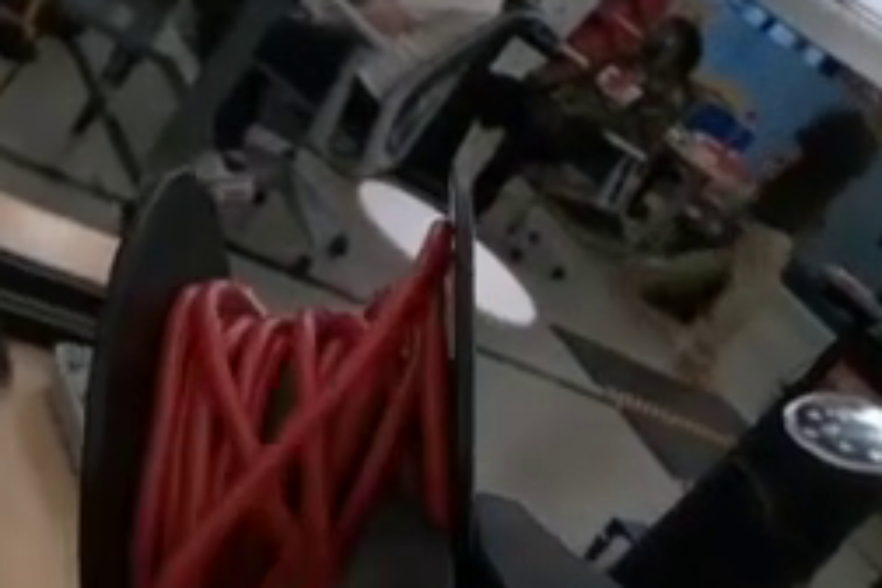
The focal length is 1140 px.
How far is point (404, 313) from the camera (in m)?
0.117
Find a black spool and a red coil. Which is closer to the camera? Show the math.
Black spool: pixel (729, 554), depth ≈ 107.9 cm
Red coil: pixel (246, 551), depth ≈ 11.3 cm
Depths: 11.3 < 107.9
Closer: red coil
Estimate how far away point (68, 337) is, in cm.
73.1
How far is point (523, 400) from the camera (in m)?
3.814
